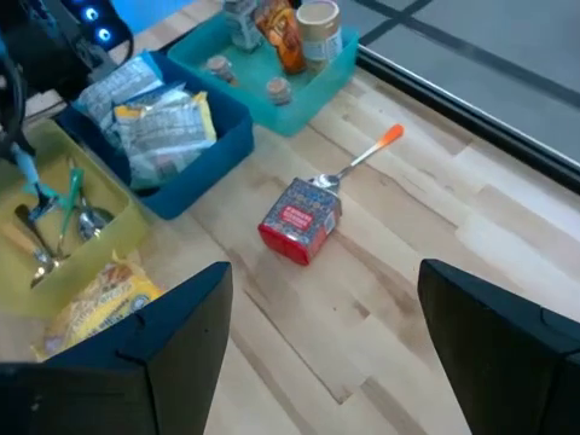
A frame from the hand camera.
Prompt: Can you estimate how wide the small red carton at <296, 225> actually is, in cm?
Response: I'd put it at 7 cm.

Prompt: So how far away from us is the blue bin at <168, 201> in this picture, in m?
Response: It's roughly 0.49 m from the lens.

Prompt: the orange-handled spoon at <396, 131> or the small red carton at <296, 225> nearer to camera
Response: The small red carton, I think.

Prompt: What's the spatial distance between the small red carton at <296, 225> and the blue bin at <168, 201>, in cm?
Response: Roughly 17 cm in a straight line.

